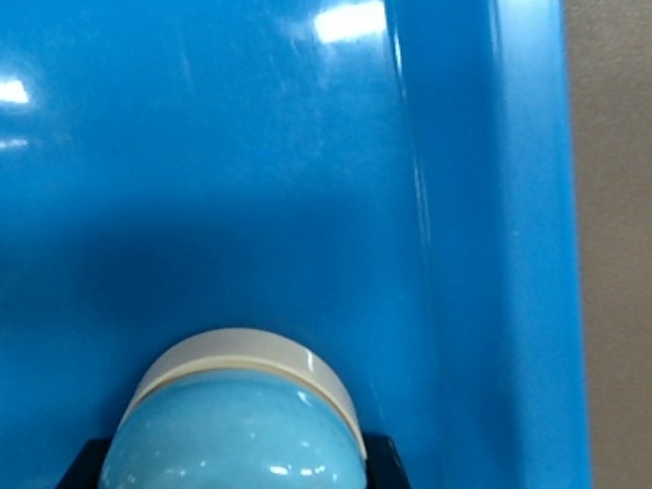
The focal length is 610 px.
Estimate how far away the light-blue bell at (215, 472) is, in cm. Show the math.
Physical size ≈ 5.5 cm
Edge pixels: (102, 472), (366, 472)
Size in pixels = 366 - 102 = 264 px
Distance from the camera = focal length * physical size / size in pixels = 610 * 5.5 / 264 = 12.7 cm
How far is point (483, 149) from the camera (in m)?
0.117
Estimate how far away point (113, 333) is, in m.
0.150
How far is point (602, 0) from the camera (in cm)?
13.7
